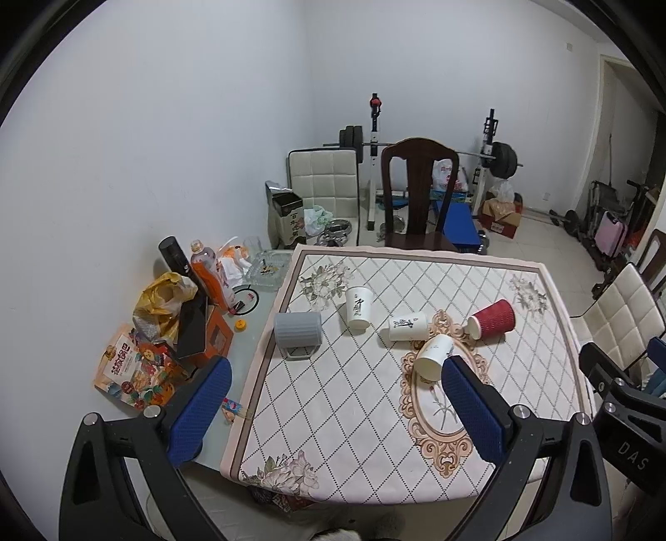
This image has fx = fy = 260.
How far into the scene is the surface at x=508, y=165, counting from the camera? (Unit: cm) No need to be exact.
about 152 cm
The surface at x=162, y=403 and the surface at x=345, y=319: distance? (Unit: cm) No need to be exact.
about 49 cm
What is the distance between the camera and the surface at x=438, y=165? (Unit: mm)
about 1903 mm
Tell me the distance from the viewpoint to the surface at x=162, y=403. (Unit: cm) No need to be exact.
about 43 cm
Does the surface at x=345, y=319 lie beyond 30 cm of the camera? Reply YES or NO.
YES
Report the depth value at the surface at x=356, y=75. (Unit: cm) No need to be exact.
about 157 cm
